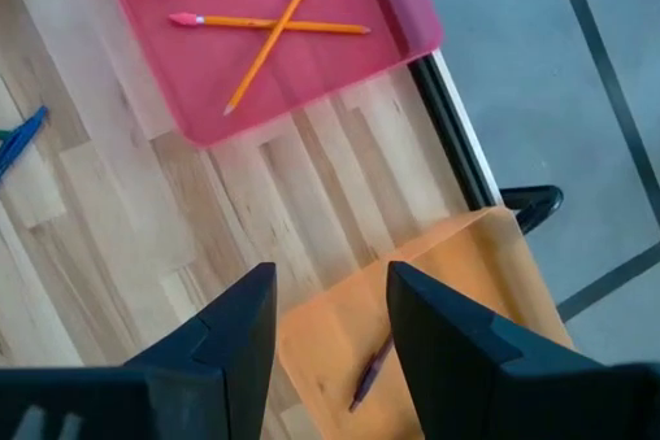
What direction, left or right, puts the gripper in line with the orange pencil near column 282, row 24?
left
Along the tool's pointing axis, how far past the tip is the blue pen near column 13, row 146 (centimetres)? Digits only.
25.3
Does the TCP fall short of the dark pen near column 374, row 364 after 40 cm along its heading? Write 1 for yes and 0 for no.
0
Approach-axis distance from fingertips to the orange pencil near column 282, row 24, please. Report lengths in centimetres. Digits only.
34.6
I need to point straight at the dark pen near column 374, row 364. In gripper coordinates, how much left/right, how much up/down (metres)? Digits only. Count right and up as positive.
[0.066, -0.240]
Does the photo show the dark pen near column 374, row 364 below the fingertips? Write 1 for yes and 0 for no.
1
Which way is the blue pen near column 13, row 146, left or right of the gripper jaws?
left
